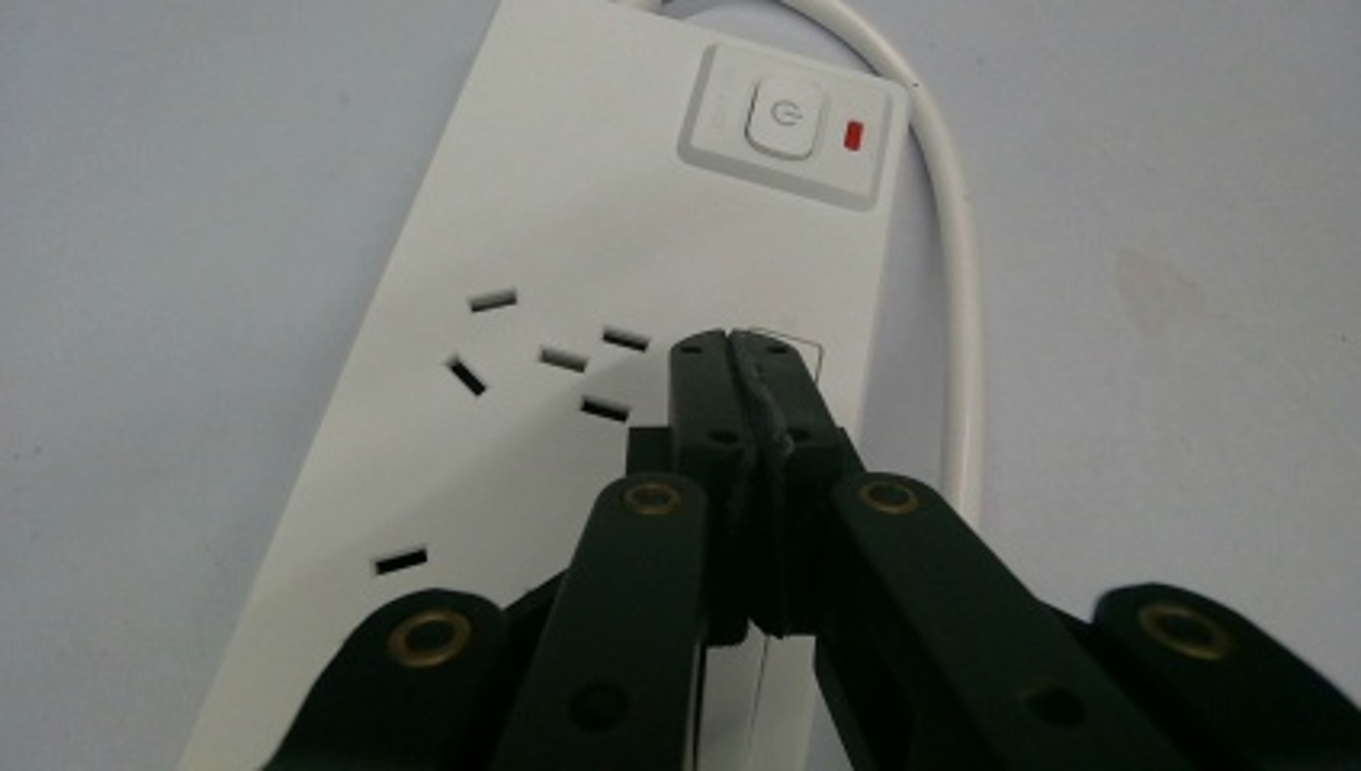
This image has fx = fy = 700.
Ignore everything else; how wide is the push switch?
0.012 m.
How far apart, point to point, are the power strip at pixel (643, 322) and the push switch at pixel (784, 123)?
0.048 m.
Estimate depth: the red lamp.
0.134 m.
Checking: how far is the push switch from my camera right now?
0.132 m.
